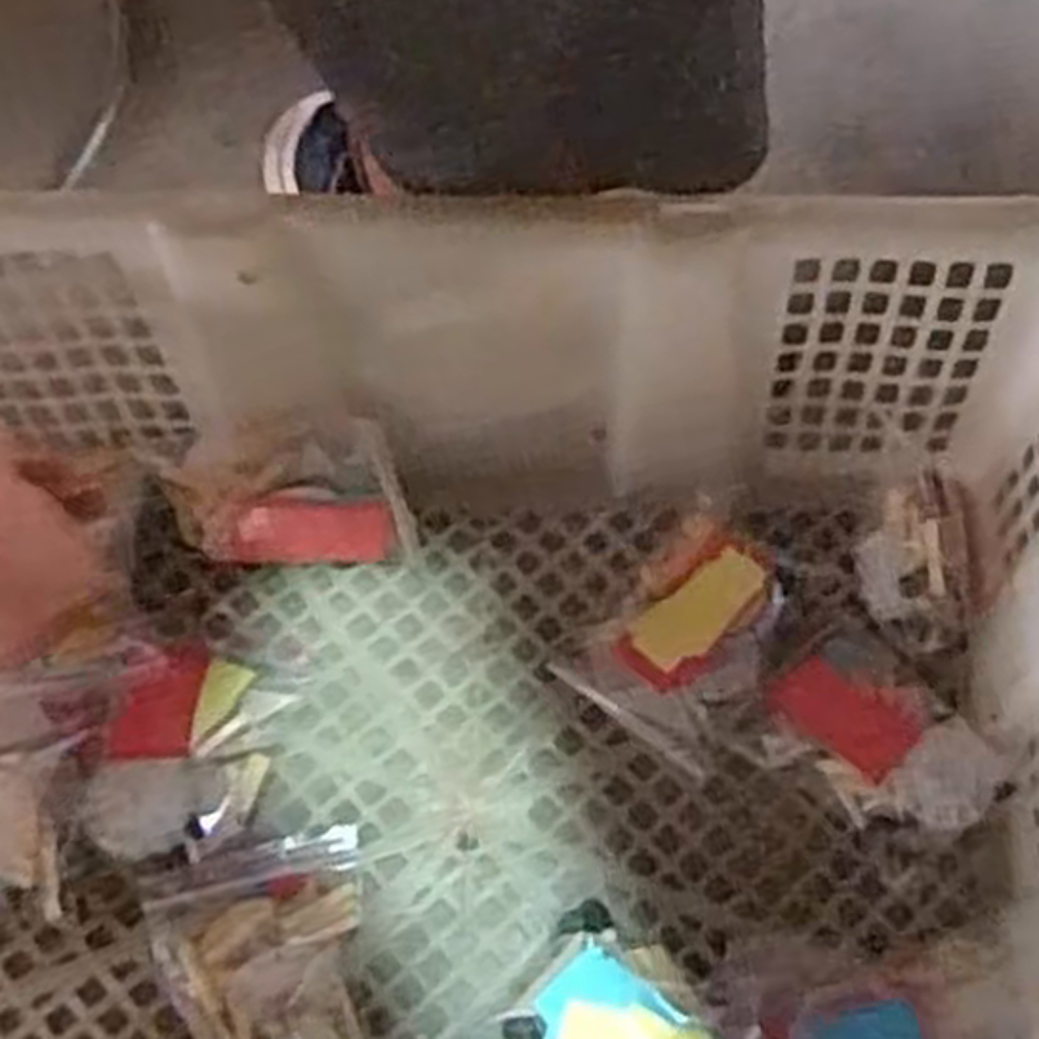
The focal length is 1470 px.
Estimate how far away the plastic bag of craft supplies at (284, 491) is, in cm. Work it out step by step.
Edges: (169, 502), (403, 488)
Actual size ~ 9.6 cm
Size in the image = sqrt((403 - 169)**2 + (502 - 488)**2) = 234 px
Distance = focal length * actual size / size in the image = 1470 * 9.6 / 234 = 60.3 cm
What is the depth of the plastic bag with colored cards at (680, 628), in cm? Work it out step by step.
Edges: (757, 543), (617, 723)
Actual size ~ 9.3 cm
Size in the image = sqrt((757 - 617)**2 + (723 - 543)**2) = 228 px
Distance = focal length * actual size / size in the image = 1470 * 9.3 / 228 = 60.0 cm
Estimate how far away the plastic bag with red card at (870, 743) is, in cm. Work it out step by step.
Edges: (790, 655), (975, 826)
Actual size ~ 9.9 cm
Size in the image = sqrt((975 - 790)**2 + (826 - 655)**2) = 252 px
Distance = focal length * actual size / size in the image = 1470 * 9.9 / 252 = 57.8 cm
